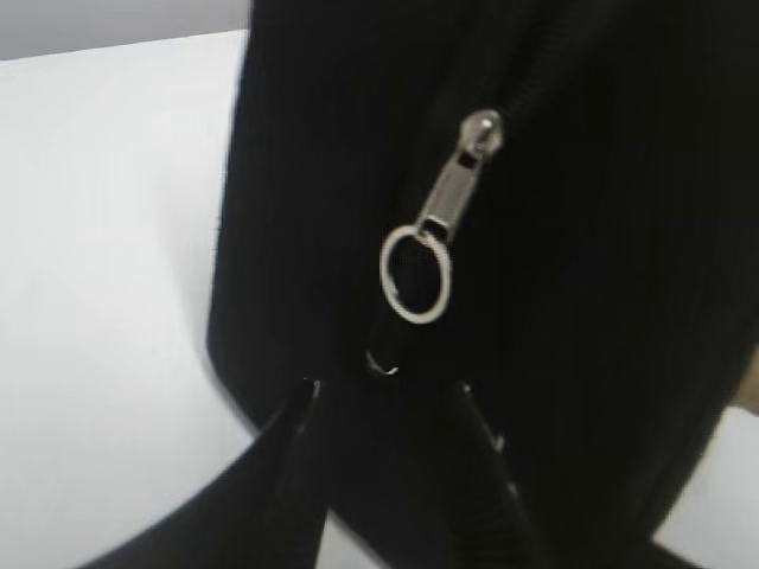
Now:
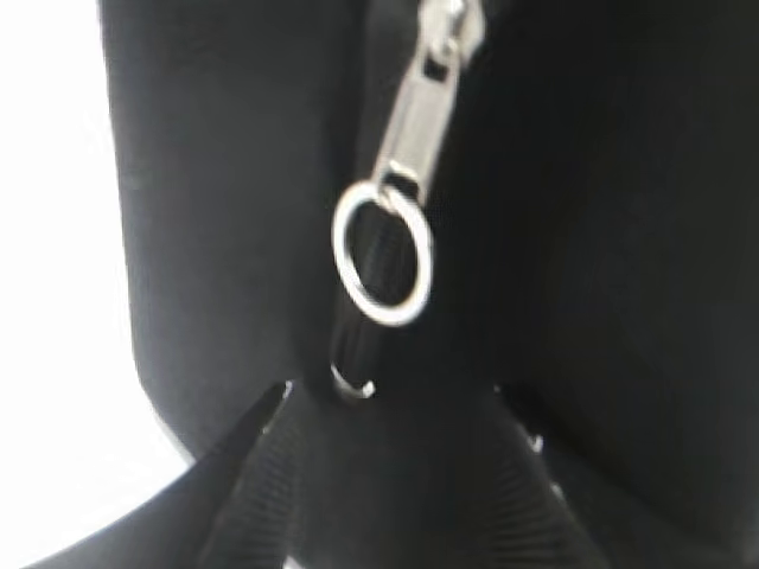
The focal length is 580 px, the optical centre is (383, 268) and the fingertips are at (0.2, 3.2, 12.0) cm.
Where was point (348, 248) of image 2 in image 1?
[390, 268]
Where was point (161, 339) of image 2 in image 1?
[233, 326]
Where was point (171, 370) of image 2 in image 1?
[238, 351]
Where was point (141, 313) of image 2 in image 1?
[220, 305]
